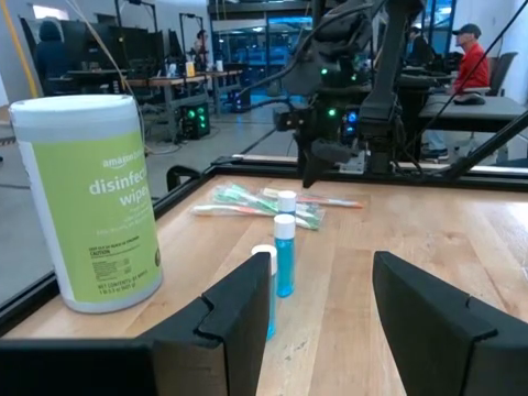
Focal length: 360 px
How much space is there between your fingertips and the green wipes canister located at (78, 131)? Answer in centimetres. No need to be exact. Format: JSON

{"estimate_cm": 29}

